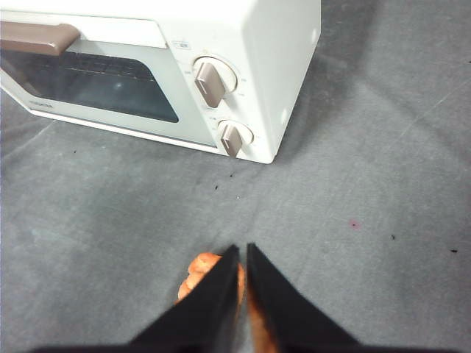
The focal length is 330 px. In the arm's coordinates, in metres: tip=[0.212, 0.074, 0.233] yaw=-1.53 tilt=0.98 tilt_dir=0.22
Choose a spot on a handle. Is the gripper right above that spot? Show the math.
Handle: at (48, 40)
Spot straight below the gripper: (298, 339)
Offset right in the image ≈ -0.159 m
Offset up in the image ≈ 0.186 m
Image right, in the arm's axes = (cos(yaw), sin(yaw)) = (cos(-1.53), sin(-1.53)) = (0.041, -0.999)
Image up, in the arm's axes = (-sin(yaw), cos(yaw)) = (0.999, 0.041)
Move = offset right × image right + offset up × image up = -0.159 × (0.041, -0.999) + 0.186 × (0.999, 0.041) = (0.179, 0.166) m
New position = tip + move = (0.212, 0.074) + (0.179, 0.166) = (0.391, 0.240) m
Distance to move = √(0.179² + 0.166²) = 0.244 m
Lined up (within 0.02 m)? 0.244 ≥ 0.02, so no
